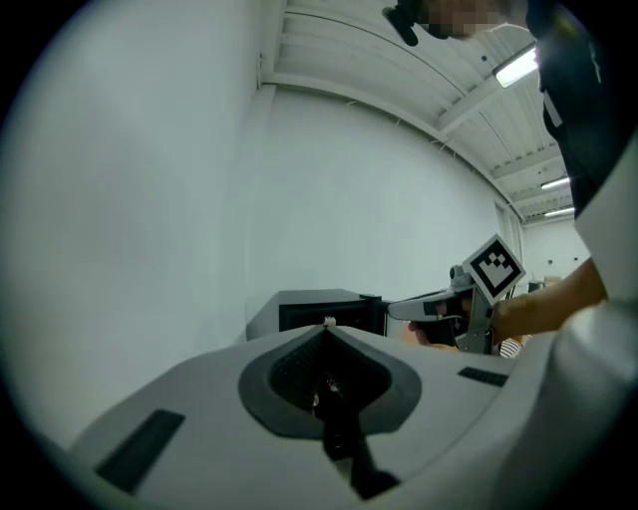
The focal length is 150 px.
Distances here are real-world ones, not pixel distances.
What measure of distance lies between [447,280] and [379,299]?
119.7 cm

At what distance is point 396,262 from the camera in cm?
103.7

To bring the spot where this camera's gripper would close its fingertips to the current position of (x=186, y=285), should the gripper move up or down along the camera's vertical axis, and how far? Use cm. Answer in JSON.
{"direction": "down", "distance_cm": 6.2}

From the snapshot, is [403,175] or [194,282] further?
[403,175]

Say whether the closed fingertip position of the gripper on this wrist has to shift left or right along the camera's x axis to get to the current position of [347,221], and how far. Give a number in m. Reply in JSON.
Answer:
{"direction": "right", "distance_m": 0.161}

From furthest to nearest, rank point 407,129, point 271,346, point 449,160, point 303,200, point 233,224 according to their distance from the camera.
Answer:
point 449,160 > point 407,129 > point 303,200 > point 233,224 > point 271,346

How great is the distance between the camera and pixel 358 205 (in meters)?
0.996

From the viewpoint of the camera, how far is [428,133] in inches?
50.22

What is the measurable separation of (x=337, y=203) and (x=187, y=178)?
0.805 m

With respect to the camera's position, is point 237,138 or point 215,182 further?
point 237,138

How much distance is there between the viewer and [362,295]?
598 millimetres

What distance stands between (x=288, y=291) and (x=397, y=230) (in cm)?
88.7

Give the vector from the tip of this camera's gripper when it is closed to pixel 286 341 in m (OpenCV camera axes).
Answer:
(-0.029, 0.000, -0.027)

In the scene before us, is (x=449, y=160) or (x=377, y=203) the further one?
(x=449, y=160)

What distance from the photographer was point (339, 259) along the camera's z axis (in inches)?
36.33

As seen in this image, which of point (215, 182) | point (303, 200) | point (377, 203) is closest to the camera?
point (215, 182)

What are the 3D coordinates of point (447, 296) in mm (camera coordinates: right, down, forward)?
(189, 65, 184)

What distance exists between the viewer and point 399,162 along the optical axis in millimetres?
1164

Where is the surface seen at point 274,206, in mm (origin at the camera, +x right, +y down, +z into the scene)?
(-276, -277, 847)

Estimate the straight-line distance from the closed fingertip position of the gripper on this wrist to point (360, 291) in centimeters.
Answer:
88.6

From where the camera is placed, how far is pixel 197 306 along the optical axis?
0.491 meters

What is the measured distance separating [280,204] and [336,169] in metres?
0.478

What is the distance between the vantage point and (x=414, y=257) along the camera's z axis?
1.091 m

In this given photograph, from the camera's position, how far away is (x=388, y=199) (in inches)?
42.30

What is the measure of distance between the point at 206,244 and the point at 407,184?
150.5 cm

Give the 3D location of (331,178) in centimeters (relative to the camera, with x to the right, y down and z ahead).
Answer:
(6.8, -51.1, 96.4)

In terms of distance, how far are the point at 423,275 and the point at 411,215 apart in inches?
19.96
